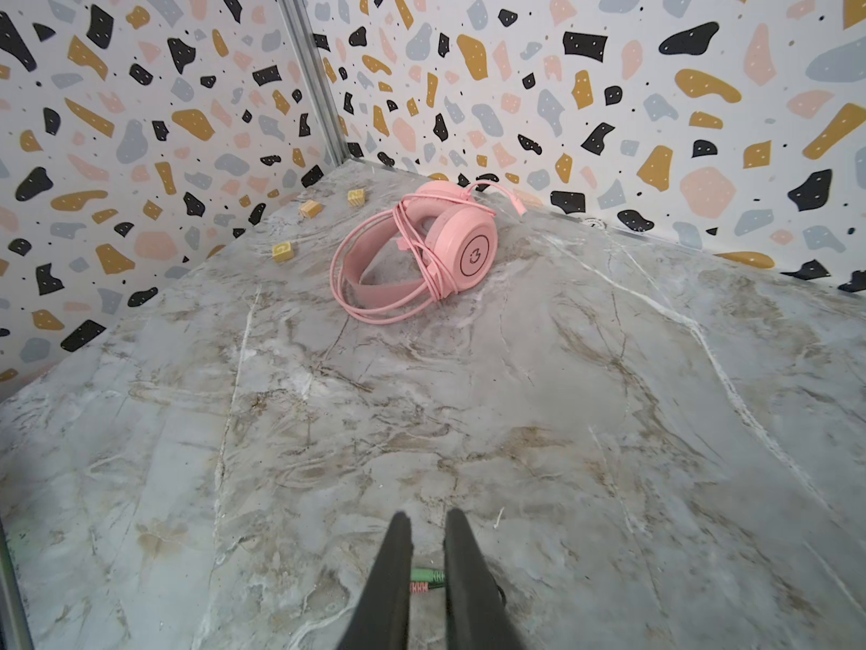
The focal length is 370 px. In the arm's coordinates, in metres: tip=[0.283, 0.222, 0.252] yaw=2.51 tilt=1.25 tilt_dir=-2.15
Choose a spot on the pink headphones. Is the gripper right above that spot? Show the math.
Pink headphones: at (456, 242)
Where the gripper would land: (480, 640)
Gap right in the picture ≈ 0.014 m (measured parallel to the ground, though from here the point appears left of the landing spot)
Gap up in the picture ≈ 0.323 m
Picture right, in the arm's axes = (cos(yaw), sin(yaw)) = (cos(2.51), sin(2.51)) = (-0.807, 0.590)
Picture up, in the arm's axes = (-sin(yaw), cos(yaw)) = (-0.590, -0.807)
Move = gap right × picture right + gap up × picture up = 0.014 × (-0.807, 0.590) + 0.323 × (-0.590, -0.807) = (-0.202, -0.252) m
Target = tip + move = (0.283, 0.222) + (-0.202, -0.252) = (0.081, -0.030) m
Length of the move = √((-0.202)² + (-0.252)²) = 0.323 m
Lined up (within 0.02 m)? 0.323 ≥ 0.02, so no
